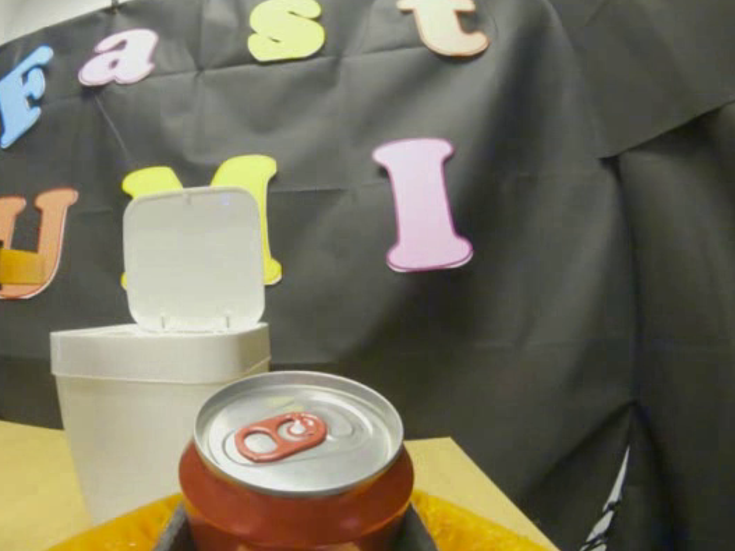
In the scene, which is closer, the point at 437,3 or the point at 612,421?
the point at 612,421

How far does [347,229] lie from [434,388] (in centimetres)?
39.1

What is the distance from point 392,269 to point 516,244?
10.12 inches

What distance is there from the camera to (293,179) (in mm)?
895

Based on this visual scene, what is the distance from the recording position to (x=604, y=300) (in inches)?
32.27

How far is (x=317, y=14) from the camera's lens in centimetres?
95.5

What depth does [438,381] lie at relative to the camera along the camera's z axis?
2.766 feet

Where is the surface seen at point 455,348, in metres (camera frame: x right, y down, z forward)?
(0.173, 0.156, 0.844)

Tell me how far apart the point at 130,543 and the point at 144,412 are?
0.30m

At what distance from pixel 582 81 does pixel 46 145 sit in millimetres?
1335

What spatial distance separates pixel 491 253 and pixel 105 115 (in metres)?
0.98

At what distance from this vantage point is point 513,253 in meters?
0.85

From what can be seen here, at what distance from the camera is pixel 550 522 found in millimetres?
799

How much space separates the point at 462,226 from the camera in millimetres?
846

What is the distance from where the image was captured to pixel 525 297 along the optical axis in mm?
844

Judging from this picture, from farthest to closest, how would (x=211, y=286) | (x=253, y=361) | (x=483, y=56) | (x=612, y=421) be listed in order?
(x=483, y=56)
(x=612, y=421)
(x=211, y=286)
(x=253, y=361)

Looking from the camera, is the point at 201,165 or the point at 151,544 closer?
the point at 151,544

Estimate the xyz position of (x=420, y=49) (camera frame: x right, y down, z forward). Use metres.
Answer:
(0.144, -0.597, 0.915)

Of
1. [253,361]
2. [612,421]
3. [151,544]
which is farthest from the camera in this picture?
[612,421]

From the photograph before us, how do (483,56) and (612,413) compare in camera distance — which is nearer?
(612,413)

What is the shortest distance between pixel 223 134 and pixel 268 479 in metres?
0.97

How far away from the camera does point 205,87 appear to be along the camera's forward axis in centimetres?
94.0

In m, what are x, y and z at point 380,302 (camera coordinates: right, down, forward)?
(0.025, 0.057, 0.847)
